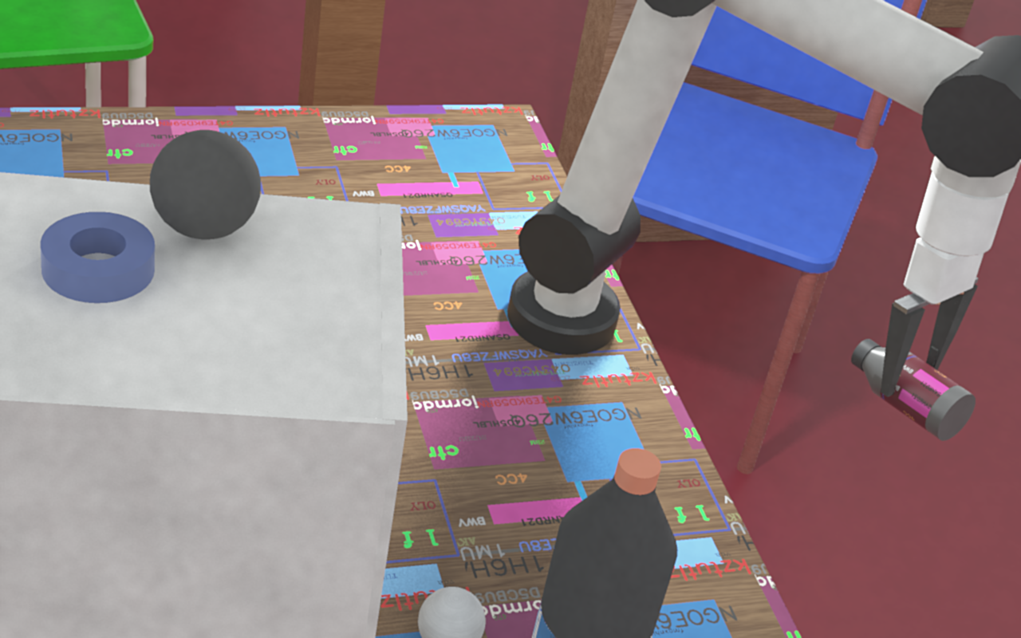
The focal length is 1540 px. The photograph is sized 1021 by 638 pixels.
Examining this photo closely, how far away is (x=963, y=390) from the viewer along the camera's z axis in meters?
1.44

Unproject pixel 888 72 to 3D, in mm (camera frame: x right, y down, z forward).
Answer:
(321, -210, 1313)

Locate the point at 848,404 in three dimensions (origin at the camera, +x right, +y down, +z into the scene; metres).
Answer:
(0.622, 0.158, 2.844)

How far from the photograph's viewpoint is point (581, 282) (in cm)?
158.6

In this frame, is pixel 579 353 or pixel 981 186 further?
pixel 579 353

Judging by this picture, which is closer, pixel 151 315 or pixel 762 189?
pixel 151 315

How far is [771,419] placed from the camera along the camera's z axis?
277.9 cm

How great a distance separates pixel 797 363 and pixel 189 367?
2.19 meters

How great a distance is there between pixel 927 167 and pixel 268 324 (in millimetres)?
2925

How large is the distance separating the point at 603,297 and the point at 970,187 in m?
0.47

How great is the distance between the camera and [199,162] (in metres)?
0.91

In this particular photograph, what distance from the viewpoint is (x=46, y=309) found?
0.88 meters

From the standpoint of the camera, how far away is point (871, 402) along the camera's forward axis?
9.384ft

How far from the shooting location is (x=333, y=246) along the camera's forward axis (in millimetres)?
966

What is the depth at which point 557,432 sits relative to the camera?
1.55 m

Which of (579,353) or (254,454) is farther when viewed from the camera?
(579,353)

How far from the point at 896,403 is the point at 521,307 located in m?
0.41
